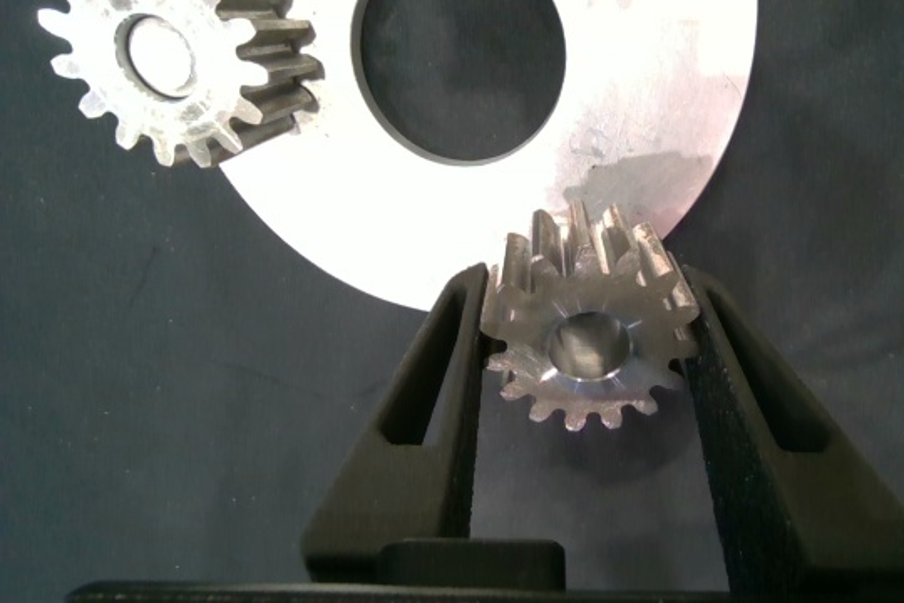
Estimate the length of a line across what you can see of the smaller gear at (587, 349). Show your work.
True size ≈ 4.4 cm
Edge pixels: (581, 427), (598, 221)
Size in pixels = √((598 − 581)² + (427 − 221)²) = 207 px
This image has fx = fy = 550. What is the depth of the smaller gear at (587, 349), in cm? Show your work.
Depth = focal length × true size ÷ size in pixels = 550 × 4.4 ÷ 207 = 11.7 cm
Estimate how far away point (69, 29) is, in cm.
10.4
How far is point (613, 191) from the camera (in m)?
0.143
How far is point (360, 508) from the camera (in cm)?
6.7
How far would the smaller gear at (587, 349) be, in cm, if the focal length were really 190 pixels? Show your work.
Depth = focal length × true size ÷ size in pixels = 190 × 4.4 ÷ 207 = 4.0 cm
